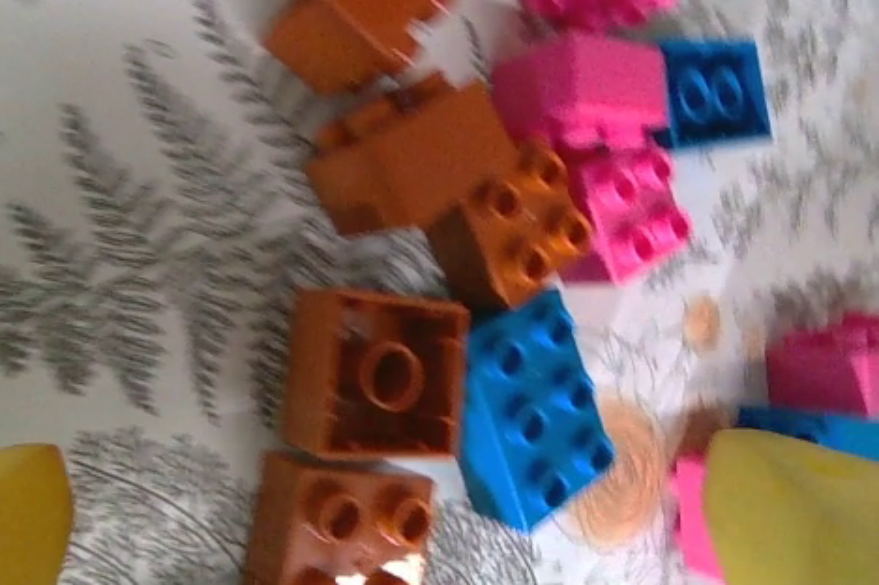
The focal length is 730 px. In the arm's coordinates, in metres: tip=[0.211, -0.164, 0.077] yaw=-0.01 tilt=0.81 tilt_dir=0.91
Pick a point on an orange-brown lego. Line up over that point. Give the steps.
Orange-brown lego: at (338, 542)
Where the gripper would land: (212, 422)
Gap right in the image ~ 0.016 m
Gap up in the image ~ -0.020 m
Image right, in the arm's axes = (cos(yaw), sin(yaw)) = (cos(-0.01), sin(-0.01)) = (1.000, -0.010)
Image up, in the arm's axes = (-sin(yaw), cos(yaw)) = (0.010, 1.000)
Move = gap right * image right + gap up * image up = 0.016 * (1.000, -0.010) + (-0.020) * (0.010, 1.000) = (0.016, -0.020) m
Goal = tip + move = (0.211, -0.164) + (0.016, -0.020) = (0.227, -0.184) m
Length of the move = sqrt(0.016**2 + (-0.020)**2) = 0.026 m
Already lined up (within 0.02 m)? 0.026 >= 0.02, so no
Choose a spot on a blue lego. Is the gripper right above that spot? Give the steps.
Blue lego: at (535, 439)
Where the gripper would land: (212, 422)
Gap right in the image ~ 0.066 m
Gap up in the image ~ -0.006 m
Image right, in the arm's axes = (cos(yaw), sin(yaw)) = (cos(-0.01), sin(-0.01)) = (1.000, -0.010)
Image up, in the arm's axes = (-sin(yaw), cos(yaw)) = (0.010, 1.000)
Move = gap right * image right + gap up * image up = 0.066 * (1.000, -0.010) + (-0.006) * (0.010, 1.000) = (0.066, -0.007) m
Goal = tip + move = (0.211, -0.164) + (0.066, -0.007) = (0.277, -0.171) m
Length of the move = sqrt(0.066**2 + (-0.007)**2) = 0.066 m
Lined up (within 0.02 m)? 0.066 >= 0.02, so no
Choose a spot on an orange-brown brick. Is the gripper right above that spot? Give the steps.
Orange-brown brick: at (518, 229)
Where the gripper would land: (212, 422)
Gap right in the image ~ 0.064 m
Gap up in the image ~ 0.041 m
Image right, in the arm's axes = (cos(yaw), sin(yaw)) = (cos(-0.01), sin(-0.01)) = (1.000, -0.010)
Image up, in the arm's axes = (-sin(yaw), cos(yaw)) = (0.010, 1.000)
Move = gap right * image right + gap up * image up = 0.064 * (1.000, -0.010) + 0.041 * (0.010, 1.000) = (0.064, 0.040) m
Goal = tip + move = (0.211, -0.164) + (0.064, 0.040) = (0.275, -0.124) m
Length of the move = sqrt(0.064**2 + 0.040**2) = 0.075 m
Lined up (within 0.02 m)? 0.075 >= 0.02, so no
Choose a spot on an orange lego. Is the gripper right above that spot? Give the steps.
Orange lego: at (342, 36)
Where the gripper would land: (212, 422)
Gap right in the image ~ 0.014 m
Gap up in the image ~ 0.075 m
Image right, in the arm's axes = (cos(yaw), sin(yaw)) = (cos(-0.01), sin(-0.01)) = (1.000, -0.010)
Image up, in the arm's axes = (-sin(yaw), cos(yaw)) = (0.010, 1.000)
Move = gap right * image right + gap up * image up = 0.014 * (1.000, -0.010) + 0.075 * (0.010, 1.000) = (0.015, 0.075) m
Goal = tip + move = (0.211, -0.164) + (0.015, 0.075) = (0.226, -0.089) m
Length of the move = sqrt(0.015**2 + 0.075**2) = 0.076 m
Lined up (within 0.02 m)? 0.076 >= 0.02, so no
